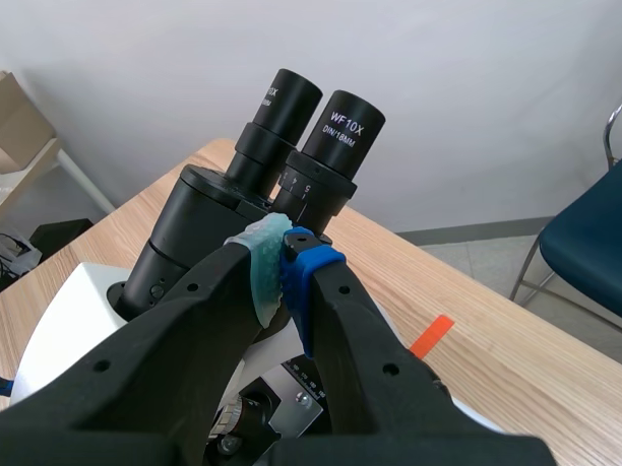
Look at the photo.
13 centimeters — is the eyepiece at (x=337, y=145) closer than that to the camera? No.
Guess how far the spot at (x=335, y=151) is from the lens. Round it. Roughly 18 centimeters.
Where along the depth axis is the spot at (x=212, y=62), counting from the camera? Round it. Roughly 108 centimeters.
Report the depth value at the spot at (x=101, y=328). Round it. Roughly 18 centimeters.
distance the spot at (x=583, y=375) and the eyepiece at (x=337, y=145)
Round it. Roughly 41 centimeters.
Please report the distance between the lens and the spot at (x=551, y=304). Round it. Roughly 121 centimeters.
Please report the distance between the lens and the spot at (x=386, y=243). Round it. Roughly 60 centimeters.
